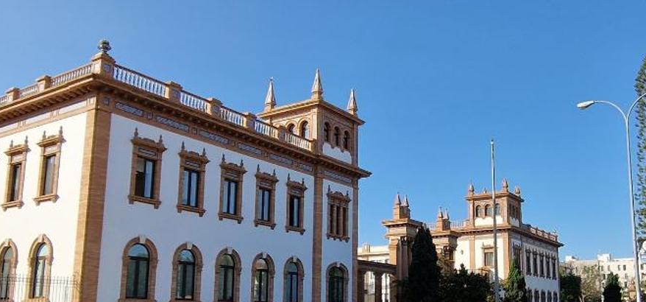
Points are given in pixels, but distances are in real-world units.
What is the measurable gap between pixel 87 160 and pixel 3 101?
8.85 m

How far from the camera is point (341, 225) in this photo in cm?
4164

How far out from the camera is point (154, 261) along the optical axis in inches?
1179

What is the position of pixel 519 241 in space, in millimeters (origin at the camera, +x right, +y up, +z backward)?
(21259, -9852, -70338)

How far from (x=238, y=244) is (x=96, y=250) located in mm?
8046

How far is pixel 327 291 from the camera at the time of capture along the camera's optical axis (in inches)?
1546

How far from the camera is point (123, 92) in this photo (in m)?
29.8

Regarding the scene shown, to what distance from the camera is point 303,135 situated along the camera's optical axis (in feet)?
137

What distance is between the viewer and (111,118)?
96.4 ft

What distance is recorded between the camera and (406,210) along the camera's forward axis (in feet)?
187

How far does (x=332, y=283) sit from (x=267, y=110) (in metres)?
12.0

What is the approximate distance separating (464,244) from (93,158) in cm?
5025

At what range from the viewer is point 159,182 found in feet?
101

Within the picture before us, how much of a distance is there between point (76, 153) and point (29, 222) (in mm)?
4289

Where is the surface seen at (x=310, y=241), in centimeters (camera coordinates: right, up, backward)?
(-66, -529, -3880)

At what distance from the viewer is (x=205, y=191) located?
108 ft

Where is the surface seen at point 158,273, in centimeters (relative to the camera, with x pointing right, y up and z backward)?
(-716, -547, -2993)

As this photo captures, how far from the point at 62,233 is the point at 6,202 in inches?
201
